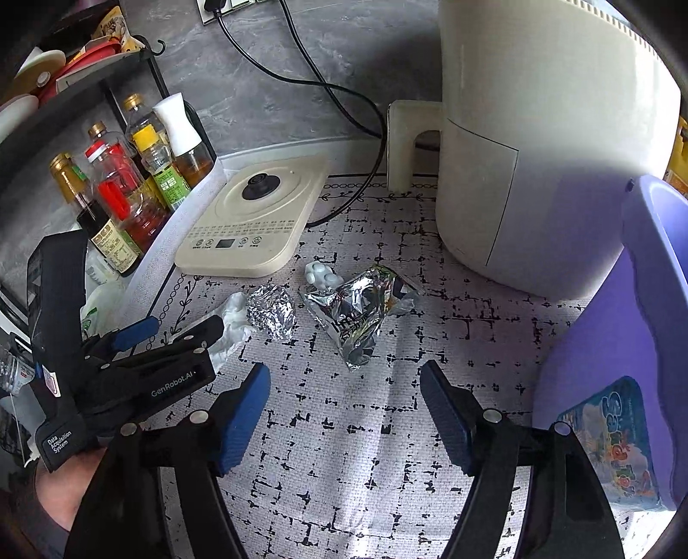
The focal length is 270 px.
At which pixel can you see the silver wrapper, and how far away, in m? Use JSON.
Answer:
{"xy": [361, 314], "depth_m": 0.202}

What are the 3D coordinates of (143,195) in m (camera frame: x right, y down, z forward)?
(-0.289, -0.143, 0.280)

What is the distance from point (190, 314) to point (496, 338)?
0.312 m

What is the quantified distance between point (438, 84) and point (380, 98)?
0.082 m

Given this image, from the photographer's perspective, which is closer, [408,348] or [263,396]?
[263,396]

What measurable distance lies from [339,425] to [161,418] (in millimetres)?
182

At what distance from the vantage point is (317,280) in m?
0.231

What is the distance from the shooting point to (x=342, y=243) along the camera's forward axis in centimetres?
28.3

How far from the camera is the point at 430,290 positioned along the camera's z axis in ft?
0.758

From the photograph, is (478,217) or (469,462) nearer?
(469,462)

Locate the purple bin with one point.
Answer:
(624, 353)

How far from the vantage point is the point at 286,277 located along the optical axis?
269mm

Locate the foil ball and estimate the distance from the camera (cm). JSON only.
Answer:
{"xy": [273, 312], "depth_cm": 20.0}

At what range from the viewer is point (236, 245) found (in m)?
0.272

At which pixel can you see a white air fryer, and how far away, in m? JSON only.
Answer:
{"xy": [546, 142], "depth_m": 0.100}

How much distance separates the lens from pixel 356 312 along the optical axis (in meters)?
0.204

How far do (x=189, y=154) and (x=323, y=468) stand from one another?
449 mm

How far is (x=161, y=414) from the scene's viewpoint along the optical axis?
19.9 cm

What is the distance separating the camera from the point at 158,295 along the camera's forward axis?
29.4 cm

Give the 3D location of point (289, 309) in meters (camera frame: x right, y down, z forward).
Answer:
(-0.044, 0.012, 0.208)

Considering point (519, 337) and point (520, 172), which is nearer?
point (520, 172)
